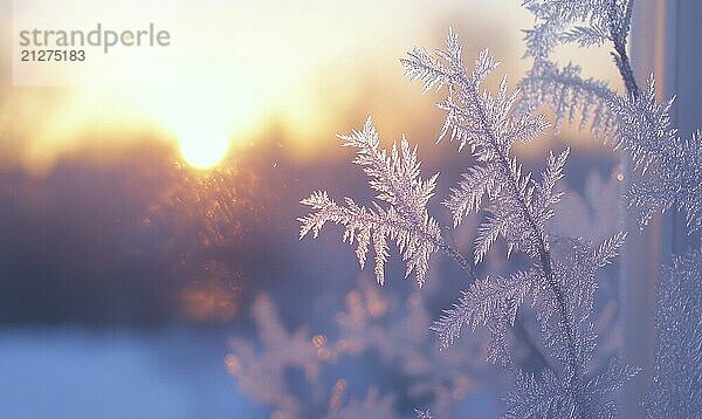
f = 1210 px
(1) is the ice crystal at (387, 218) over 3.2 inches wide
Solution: no
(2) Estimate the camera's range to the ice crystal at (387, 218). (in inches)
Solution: From the lens, the ice crystal at (387, 218) is about 13 inches away.
